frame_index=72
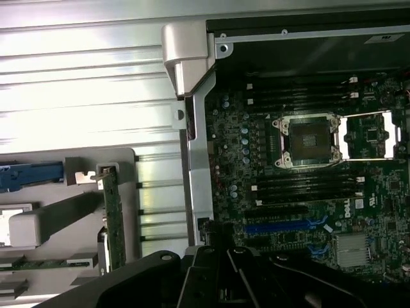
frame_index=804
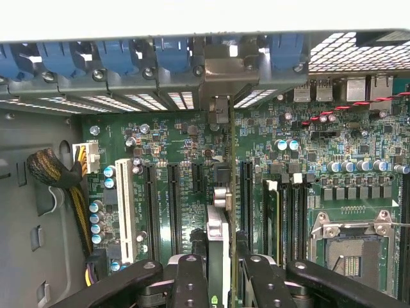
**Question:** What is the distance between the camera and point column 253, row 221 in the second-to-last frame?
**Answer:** 0.355 meters

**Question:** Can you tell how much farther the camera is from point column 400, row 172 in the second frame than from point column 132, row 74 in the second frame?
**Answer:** 0.114 meters

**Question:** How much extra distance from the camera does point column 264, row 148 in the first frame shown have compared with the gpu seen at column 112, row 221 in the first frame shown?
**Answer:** 0.046 meters

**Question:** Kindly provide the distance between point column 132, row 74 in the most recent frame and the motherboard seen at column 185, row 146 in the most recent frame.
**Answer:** 0.116 meters

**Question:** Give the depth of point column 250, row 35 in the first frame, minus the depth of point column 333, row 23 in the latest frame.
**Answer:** 0.140 meters

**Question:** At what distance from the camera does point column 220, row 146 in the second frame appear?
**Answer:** 0.215 meters

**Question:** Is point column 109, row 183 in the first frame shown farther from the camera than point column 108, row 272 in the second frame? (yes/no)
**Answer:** yes

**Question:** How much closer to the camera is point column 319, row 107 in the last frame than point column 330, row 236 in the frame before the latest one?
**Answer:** 0.147 meters

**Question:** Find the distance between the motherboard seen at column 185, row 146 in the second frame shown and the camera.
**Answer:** 0.214 meters

